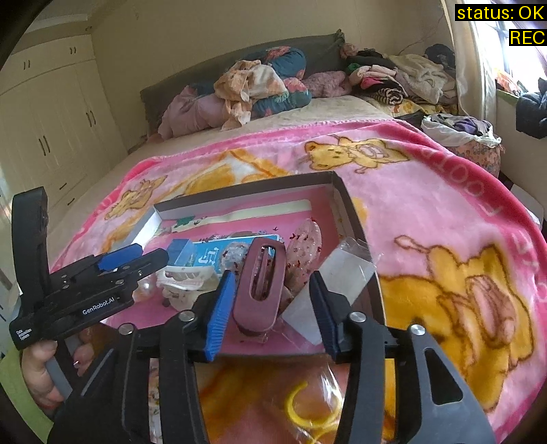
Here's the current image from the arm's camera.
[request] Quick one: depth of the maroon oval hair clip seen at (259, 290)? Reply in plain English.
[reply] 15.3 centimetres, roughly.
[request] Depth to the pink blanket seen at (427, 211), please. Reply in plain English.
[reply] Looks like 21.7 centimetres.
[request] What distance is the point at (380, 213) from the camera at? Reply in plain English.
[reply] The camera is 23.8 centimetres from the point at (380, 213).
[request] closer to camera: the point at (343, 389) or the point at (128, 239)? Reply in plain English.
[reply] The point at (343, 389) is in front.
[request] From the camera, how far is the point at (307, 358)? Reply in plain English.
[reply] It's 10.4 centimetres away.
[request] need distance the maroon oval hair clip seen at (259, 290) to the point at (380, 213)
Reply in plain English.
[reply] I'd say 17.9 centimetres.
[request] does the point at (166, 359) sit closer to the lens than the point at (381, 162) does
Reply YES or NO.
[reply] YES
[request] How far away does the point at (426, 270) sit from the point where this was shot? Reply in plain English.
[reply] The depth is 15.9 centimetres.
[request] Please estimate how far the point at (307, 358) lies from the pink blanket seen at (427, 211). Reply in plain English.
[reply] Roughly 23.3 centimetres in a straight line.
